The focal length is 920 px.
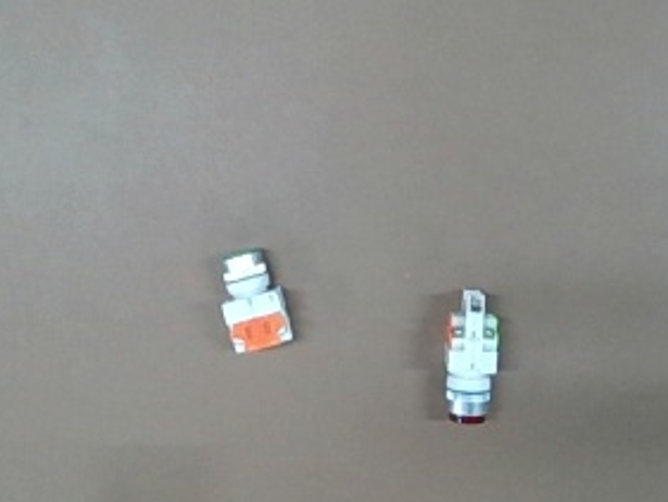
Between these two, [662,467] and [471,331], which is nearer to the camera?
[471,331]

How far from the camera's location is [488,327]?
575 mm

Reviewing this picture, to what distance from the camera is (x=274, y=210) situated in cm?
60.8

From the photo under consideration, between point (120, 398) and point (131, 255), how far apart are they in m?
0.096

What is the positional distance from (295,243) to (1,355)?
21.2 cm

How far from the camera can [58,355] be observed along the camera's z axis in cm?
61.7

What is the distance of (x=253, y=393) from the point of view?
0.615 metres

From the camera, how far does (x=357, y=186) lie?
1.987 feet

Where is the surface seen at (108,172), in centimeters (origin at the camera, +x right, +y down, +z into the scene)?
(-14.9, -5.2, 60.9)

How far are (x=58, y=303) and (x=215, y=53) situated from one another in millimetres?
196

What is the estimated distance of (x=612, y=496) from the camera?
612 millimetres

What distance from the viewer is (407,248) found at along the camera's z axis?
607mm

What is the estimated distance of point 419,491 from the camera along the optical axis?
61.6 cm

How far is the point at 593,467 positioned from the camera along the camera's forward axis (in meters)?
0.611

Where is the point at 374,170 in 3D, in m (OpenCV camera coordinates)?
(0.027, -0.053, 0.605)

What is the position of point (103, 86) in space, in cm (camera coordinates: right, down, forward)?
(-15.1, -10.8, 60.6)

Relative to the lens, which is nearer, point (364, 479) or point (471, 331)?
point (471, 331)

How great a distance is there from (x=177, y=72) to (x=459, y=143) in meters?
0.191

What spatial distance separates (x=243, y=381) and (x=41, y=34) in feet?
0.868

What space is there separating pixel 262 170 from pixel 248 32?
0.090m
